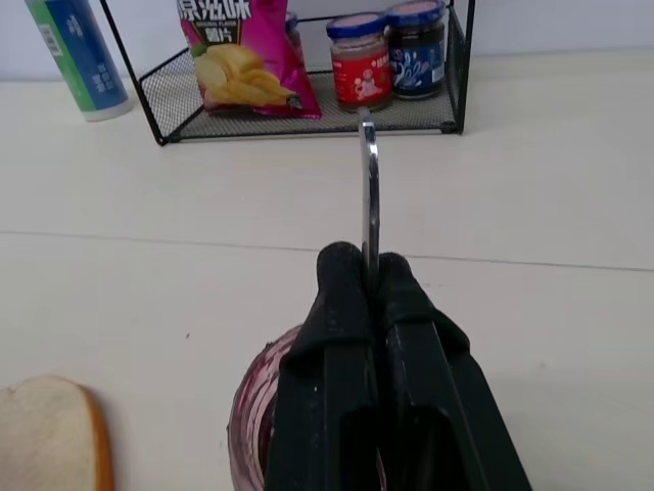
how much behind point x=124, y=362 is point x=602, y=54
[inches] -> 9.7
What's the depth of point x=232, y=312 in this frame in inches? -> 8.6
How far away from the viewer does point x=609, y=325 sit in inches? -> 7.2
how far is it point x=37, y=472 to point x=124, y=362
[inches] -> 2.3
What is the depth value of point x=197, y=367 in inches? -> 7.6
From this vantage point, how far off is point x=642, y=365 in inches? -> 6.6
What's the range from the camera to point x=37, y=472 in inches? -> 5.9
Based on this photo, what's the distance between point x=232, y=312 and point x=602, y=54 in inches? -> 19.7
